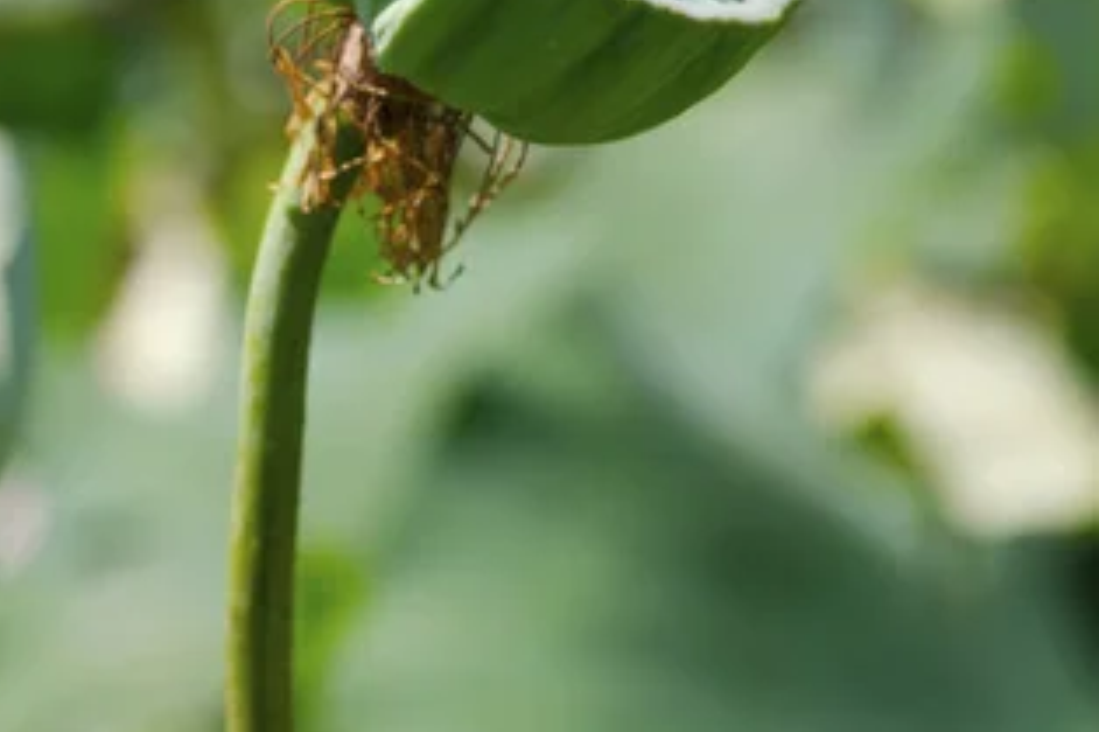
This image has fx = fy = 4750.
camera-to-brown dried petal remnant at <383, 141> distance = 818 millimeters
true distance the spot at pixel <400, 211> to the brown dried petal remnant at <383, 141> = 26 millimeters
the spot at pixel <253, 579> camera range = 820 millimeters
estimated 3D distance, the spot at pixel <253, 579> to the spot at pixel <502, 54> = 103 millimeters
